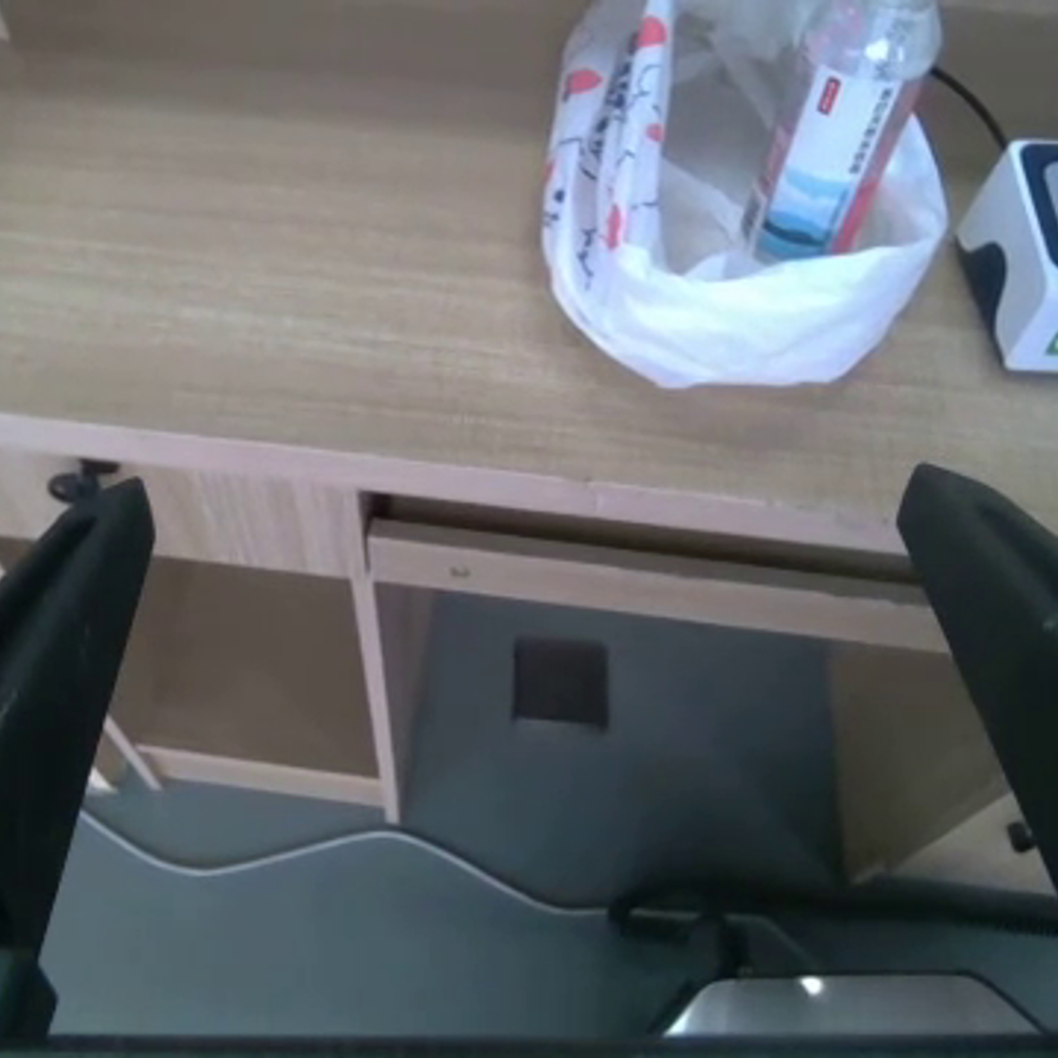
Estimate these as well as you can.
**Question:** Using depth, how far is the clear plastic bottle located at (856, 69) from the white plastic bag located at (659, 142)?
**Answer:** 114 millimetres

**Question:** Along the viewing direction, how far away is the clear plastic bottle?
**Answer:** 403 millimetres

